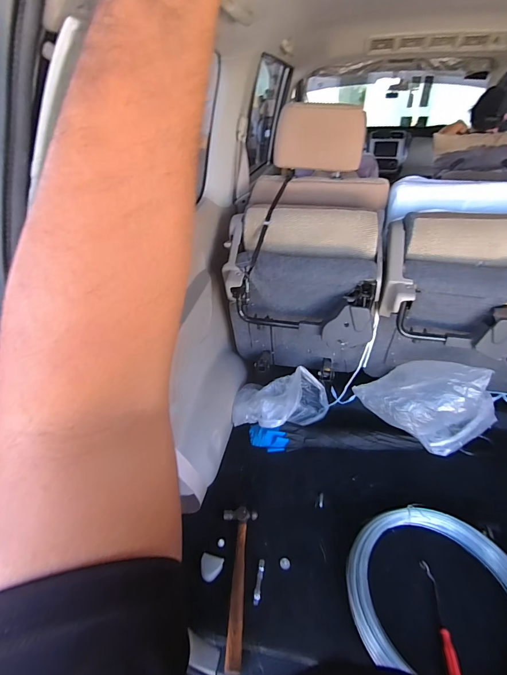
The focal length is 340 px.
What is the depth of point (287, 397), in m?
1.139
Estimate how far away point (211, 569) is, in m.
0.869
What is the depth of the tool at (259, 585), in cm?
84.3
